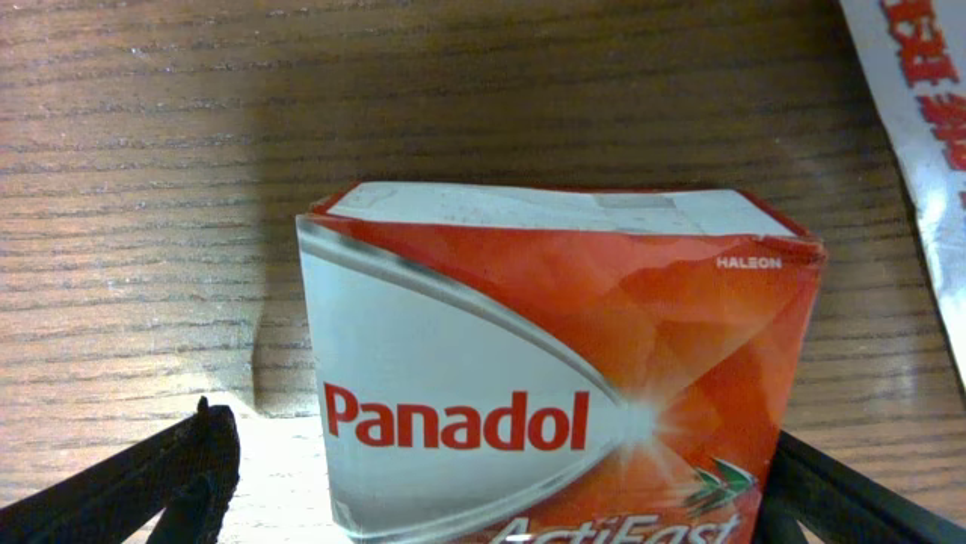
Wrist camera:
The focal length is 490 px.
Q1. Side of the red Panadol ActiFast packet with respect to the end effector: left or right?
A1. Right

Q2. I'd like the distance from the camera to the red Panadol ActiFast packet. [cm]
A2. 6.4 cm

